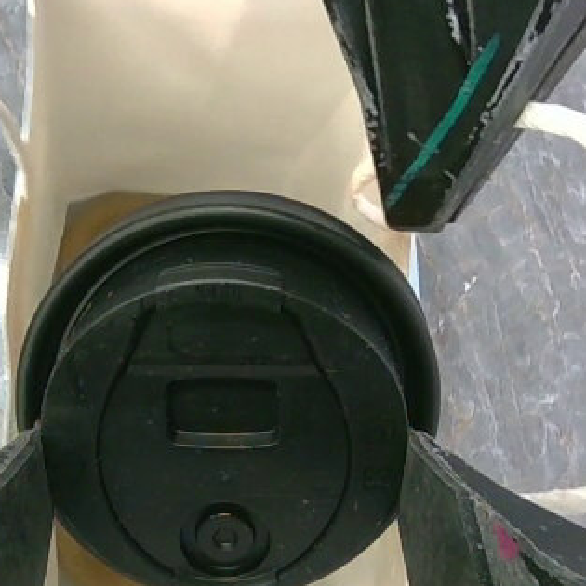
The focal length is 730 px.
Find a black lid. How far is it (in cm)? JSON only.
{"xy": [229, 372], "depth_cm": 13.2}
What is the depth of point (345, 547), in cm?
14.7
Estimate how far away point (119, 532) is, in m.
0.146
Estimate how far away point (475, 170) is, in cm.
14.1
